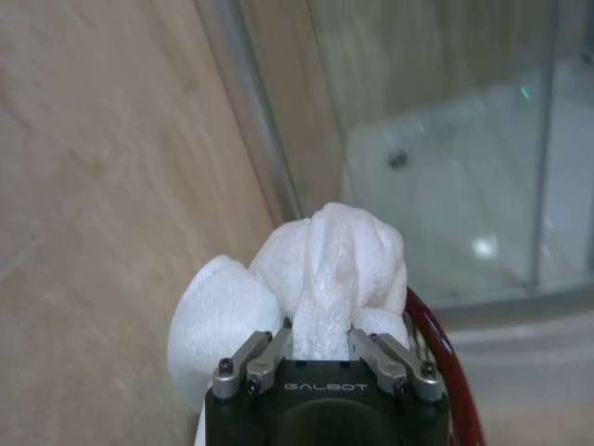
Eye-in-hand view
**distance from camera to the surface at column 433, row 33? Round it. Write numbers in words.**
thirty-eight centimetres

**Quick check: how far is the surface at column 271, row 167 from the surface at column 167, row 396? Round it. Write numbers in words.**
twenty-eight centimetres

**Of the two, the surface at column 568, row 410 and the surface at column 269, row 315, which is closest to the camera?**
the surface at column 269, row 315

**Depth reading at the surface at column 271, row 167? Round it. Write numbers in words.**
forty-seven centimetres

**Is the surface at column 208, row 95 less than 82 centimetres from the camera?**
yes

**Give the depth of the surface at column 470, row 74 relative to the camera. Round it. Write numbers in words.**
thirty-nine centimetres

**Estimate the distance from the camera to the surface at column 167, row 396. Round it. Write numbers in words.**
twenty-seven centimetres

